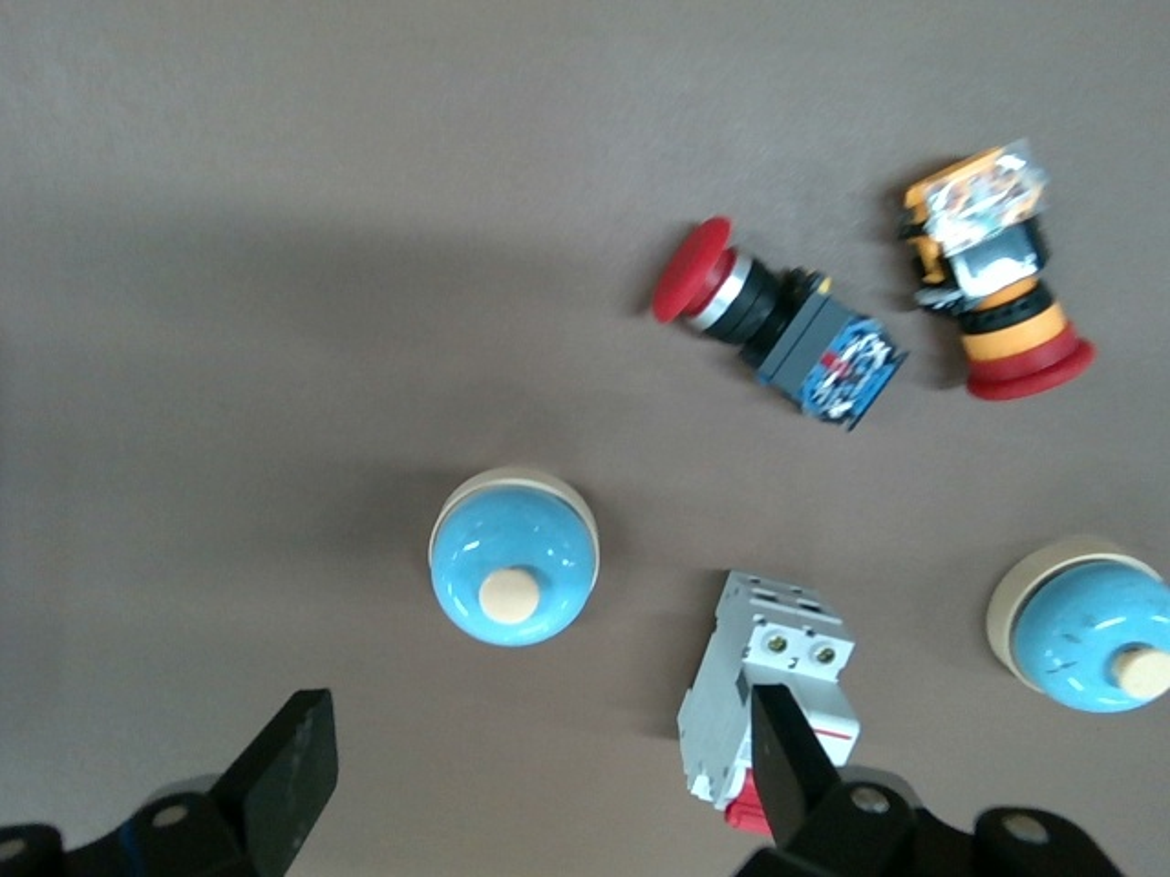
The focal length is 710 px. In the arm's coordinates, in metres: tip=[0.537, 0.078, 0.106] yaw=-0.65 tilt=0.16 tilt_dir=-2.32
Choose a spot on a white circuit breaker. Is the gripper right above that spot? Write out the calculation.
White circuit breaker: pixel (728, 671)
Where the gripper would land: (558, 553)
Error right in the picture ≈ 0.060 m
Error up in the picture ≈ -0.047 m
Picture right, in the arm's axes = (cos(yaw), sin(yaw)) = (cos(-0.65), sin(-0.65)) = (0.796, -0.605)
Picture up, in the arm's axes = (-sin(yaw), cos(yaw)) = (0.605, 0.796)
Move = error right * picture right + error up * picture up = 0.060 * (0.796, -0.605) + (-0.047) * (0.605, 0.796) = (0.019, -0.074) m
Target = tip + move = (0.537, 0.078) + (0.019, -0.074) = (0.556, 0.004) m
Distance to move = sqrt(0.019^2 + (-0.074)^2) = 0.076 m
Lined up (within 0.02 m)? 0.076 >= 0.02, so no
